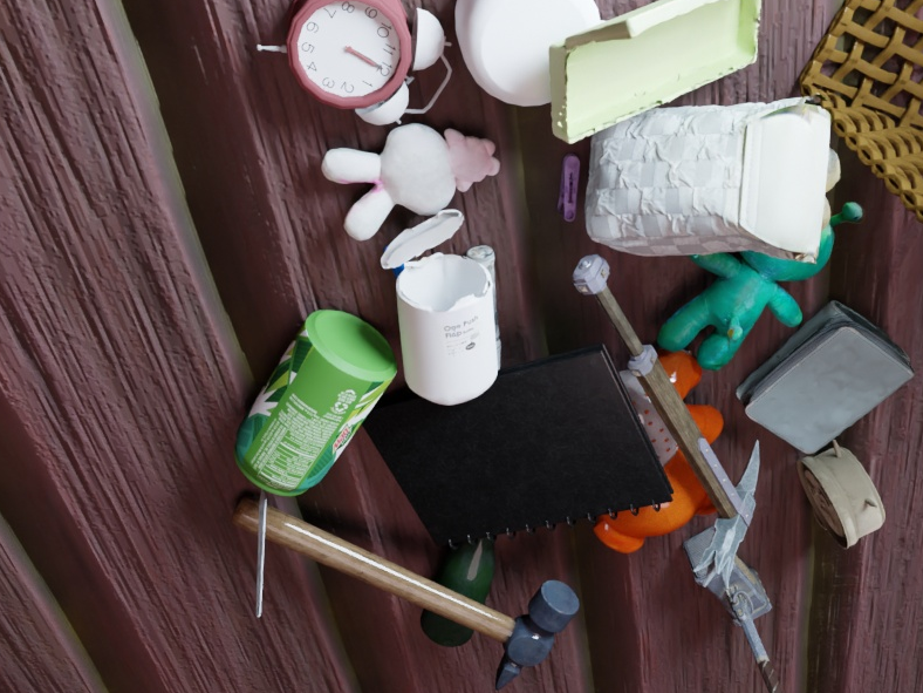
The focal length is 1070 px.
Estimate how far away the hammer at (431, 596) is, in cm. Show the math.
Edges: (234, 520), (575, 614)
Actual span parallel to the image plane ~ 32.8 cm
Span in pixels = sqrt((575 - 234)**2 + (614 - 520)**2) = 354 px
Depth = focal length * actual span / span in pixels = 1070 * 32.8 / 354 = 99.1 cm
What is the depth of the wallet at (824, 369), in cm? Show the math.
Edges: (765, 429), (880, 328)
Actual span parallel to the image plane ~ 13.7 cm
Span in pixels = sqrt((880 - 765)**2 + (429 - 328)**2) = 153 px
Depth = focal length * actual span / span in pixels = 1070 * 13.7 / 153 = 95.8 cm
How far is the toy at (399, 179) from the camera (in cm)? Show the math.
Edges: (344, 222), (499, 162)
Actual span parallel to the image plane ~ 12.3 cm
Span in pixels = sqrt((499 - 344)**2 + (222 - 162)**2) = 166 px
Depth = focal length * actual span / span in pixels = 1070 * 12.3 / 166 = 79.3 cm
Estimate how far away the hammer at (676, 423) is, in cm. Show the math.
Edges: (586, 255), (727, 592)
Actual span parallel to the image plane ~ 29.8 cm
Span in pixels = sqrt((727 - 586)**2 + (592 - 255)**2) = 365 px
Depth = focal length * actual span / span in pixels = 1070 * 29.8 / 365 = 87.4 cm
